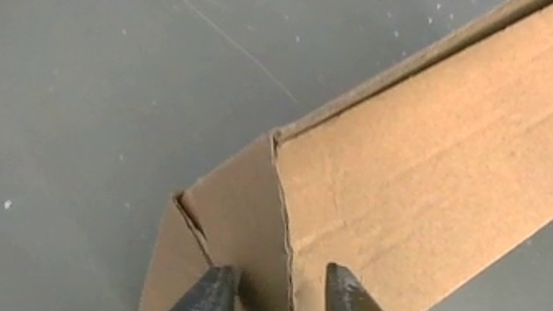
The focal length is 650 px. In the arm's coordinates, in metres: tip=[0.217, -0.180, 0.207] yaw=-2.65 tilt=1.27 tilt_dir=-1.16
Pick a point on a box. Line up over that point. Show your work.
Box: pixel (409, 184)
Spot straight below the gripper: (277, 281)
Gap right in the image ≈ 0.040 m
Gap up in the image ≈ 0.033 m
Image right, in the arm's axes = (cos(yaw), sin(yaw)) = (cos(-2.65), sin(-2.65)) = (-0.882, -0.472)
Image up, in the arm's axes = (-sin(yaw), cos(yaw)) = (0.472, -0.882)
Move = gap right * image right + gap up * image up = 0.040 * (-0.882, -0.472) + 0.033 * (0.472, -0.882) = (-0.020, -0.048) m
Target = tip + move = (0.217, -0.180) + (-0.020, -0.048) = (0.197, -0.228) m
Distance to move = sqrt((-0.020)^2 + (-0.048)^2) = 0.052 m
Lined up before the move (within 0.02 m)? 0.052 >= 0.02, so no
